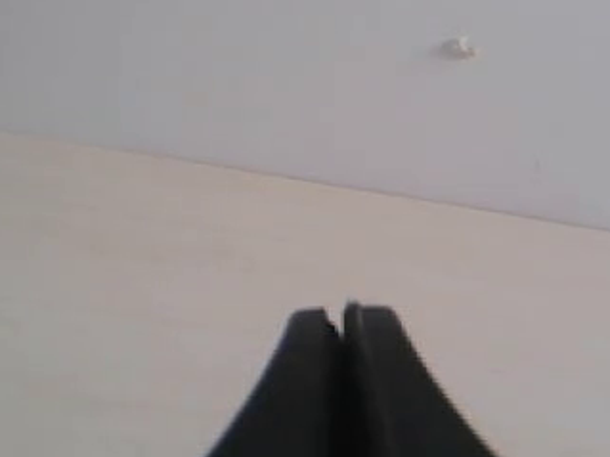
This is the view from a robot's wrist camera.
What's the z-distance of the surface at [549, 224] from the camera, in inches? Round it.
Estimated at 30 in.
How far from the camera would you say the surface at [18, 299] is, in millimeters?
It's roughly 543 mm from the lens.
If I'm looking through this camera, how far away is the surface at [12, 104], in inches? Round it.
Maybe 28 in.
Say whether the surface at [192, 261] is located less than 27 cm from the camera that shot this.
no
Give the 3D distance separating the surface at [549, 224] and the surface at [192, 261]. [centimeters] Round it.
It comes to 32 cm.
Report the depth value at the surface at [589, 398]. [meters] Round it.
I'd say 0.56 m.
